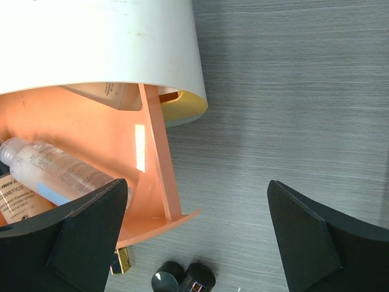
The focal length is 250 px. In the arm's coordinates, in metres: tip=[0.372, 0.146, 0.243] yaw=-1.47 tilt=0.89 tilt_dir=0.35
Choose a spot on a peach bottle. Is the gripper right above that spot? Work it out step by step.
Peach bottle: at (13, 200)
Spot straight below the gripper: (243, 164)
Offset right in the picture ~ -0.171 m
Offset up in the picture ~ -0.025 m
Picture right, in the arm's axes = (cos(yaw), sin(yaw)) = (cos(-1.47), sin(-1.47)) = (0.101, -0.995)
Picture up, in the arm's axes = (-sin(yaw), cos(yaw)) = (0.995, 0.101)
Move = offset right * picture right + offset up * picture up = -0.171 * (0.101, -0.995) + (-0.025) * (0.995, 0.101) = (-0.042, 0.168) m
New position = tip + move = (0.372, 0.146) + (-0.042, 0.168) = (0.330, 0.314) m
Length of the move = sqrt((-0.042)**2 + 0.168**2) = 0.173 m
Lined up (within 0.02 m)? 0.173 >= 0.02, so no
